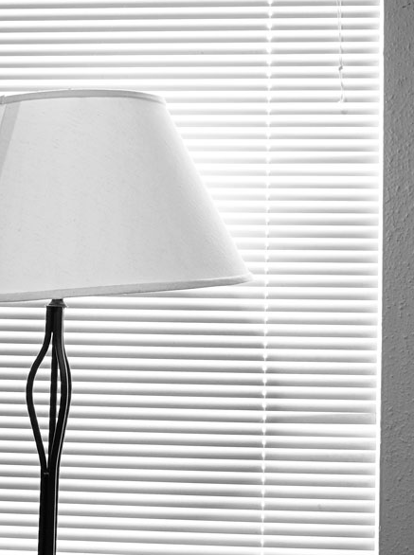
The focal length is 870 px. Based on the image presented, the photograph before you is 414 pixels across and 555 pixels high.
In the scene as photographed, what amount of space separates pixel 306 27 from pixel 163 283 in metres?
0.74

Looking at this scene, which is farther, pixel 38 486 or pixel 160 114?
pixel 38 486

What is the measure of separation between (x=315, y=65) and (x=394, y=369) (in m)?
0.57

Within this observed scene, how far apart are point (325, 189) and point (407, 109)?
0.67 feet

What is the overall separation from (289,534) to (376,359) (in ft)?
1.15

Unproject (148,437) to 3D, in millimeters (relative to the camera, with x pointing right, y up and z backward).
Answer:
(-106, -290, -1605)

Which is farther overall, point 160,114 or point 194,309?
point 194,309

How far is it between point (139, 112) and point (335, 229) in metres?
0.58

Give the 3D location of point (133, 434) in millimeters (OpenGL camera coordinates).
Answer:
(-134, -286, -1616)

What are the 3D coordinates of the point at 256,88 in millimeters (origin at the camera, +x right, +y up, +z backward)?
(91, 350, -1605)

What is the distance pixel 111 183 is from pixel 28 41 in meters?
0.69

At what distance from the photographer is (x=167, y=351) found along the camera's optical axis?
1.60 m

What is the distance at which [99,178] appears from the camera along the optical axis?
107cm

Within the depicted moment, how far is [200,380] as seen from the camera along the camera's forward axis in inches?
62.7

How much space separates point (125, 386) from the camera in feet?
5.30

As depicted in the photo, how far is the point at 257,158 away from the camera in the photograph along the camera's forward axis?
5.19 ft

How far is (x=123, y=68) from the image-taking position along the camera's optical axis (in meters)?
1.62

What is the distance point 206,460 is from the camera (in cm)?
160

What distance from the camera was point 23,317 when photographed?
165 cm

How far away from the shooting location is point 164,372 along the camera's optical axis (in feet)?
5.29
